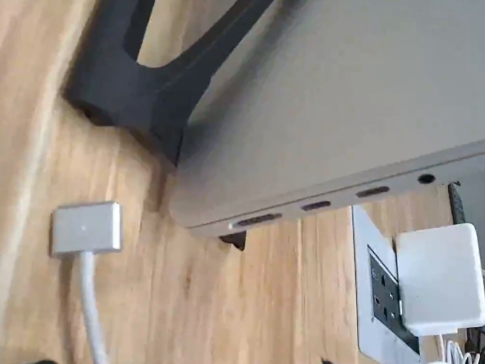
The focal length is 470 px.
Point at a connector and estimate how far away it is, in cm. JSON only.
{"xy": [88, 227], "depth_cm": 12.2}
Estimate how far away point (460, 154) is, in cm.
9.6
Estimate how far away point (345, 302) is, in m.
0.311
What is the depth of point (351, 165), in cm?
11.1
